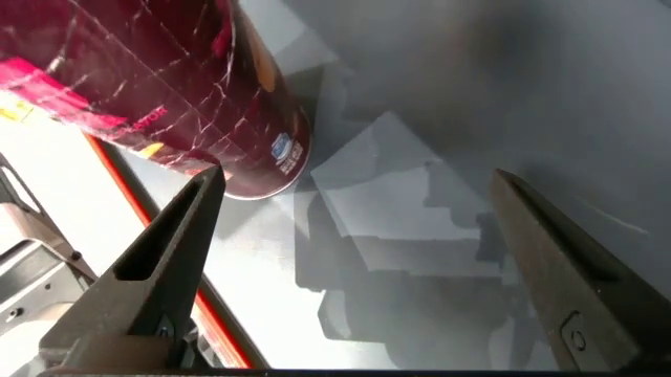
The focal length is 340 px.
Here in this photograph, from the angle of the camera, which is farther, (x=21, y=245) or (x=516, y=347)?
(x=21, y=245)

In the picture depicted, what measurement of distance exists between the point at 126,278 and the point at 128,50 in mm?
50

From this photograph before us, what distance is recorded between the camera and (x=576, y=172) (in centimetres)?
18.8

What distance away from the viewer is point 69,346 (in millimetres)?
62

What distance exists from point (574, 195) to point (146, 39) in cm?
21.0

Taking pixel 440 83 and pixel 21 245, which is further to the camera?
pixel 21 245

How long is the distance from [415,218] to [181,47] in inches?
5.93

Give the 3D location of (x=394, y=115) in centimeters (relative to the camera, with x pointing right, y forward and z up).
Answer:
(3.8, 21.0, 4.4)

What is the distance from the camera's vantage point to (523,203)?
0.10m

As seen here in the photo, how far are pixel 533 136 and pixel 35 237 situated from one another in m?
0.45

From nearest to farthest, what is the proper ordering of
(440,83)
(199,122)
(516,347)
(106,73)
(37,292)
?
(106,73)
(199,122)
(516,347)
(440,83)
(37,292)

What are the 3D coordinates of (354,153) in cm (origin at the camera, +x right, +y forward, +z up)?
(1.4, 20.8, 2.0)

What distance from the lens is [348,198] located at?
20.3 cm

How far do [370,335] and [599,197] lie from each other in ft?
0.48

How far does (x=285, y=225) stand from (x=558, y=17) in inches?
8.15

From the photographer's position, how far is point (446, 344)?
17.9cm

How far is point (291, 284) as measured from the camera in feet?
0.64

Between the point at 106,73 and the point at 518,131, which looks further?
the point at 518,131

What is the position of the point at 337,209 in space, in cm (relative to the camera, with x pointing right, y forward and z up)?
(0.3, 20.2, -1.3)

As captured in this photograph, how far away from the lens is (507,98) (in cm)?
20.2

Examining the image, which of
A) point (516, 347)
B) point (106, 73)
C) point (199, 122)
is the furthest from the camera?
point (516, 347)

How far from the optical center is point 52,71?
0.218 ft

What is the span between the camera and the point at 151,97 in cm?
8.5
